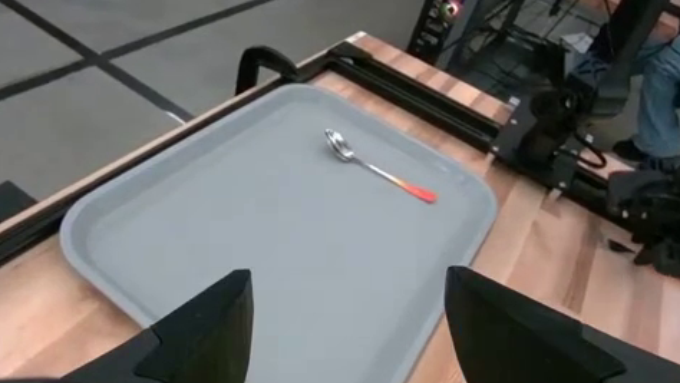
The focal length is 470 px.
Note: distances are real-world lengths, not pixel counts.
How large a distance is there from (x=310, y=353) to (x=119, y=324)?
17.8 centimetres

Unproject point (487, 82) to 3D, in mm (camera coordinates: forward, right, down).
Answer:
(2775, 844, -629)

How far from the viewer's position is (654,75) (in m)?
2.197

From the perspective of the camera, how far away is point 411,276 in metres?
0.540

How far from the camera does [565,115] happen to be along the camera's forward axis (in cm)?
66.5

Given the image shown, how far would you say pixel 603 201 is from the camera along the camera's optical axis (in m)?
0.722

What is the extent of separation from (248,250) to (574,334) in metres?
0.451

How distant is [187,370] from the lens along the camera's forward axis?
0.205ft

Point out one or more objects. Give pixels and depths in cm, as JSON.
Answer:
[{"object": "tray", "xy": [201, 218], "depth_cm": 51.4}, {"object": "spoon", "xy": [378, 169], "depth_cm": 65.7}]

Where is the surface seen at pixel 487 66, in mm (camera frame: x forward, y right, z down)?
(2946, 895, -764)

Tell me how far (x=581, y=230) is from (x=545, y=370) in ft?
2.286

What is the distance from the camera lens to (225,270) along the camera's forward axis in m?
0.475

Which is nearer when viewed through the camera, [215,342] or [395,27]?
[215,342]

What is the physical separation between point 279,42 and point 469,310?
2737 millimetres

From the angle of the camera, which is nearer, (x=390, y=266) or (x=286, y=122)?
(x=390, y=266)

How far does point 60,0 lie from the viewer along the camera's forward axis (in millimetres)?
2384

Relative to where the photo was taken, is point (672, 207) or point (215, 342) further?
point (672, 207)

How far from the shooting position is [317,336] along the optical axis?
0.450 metres
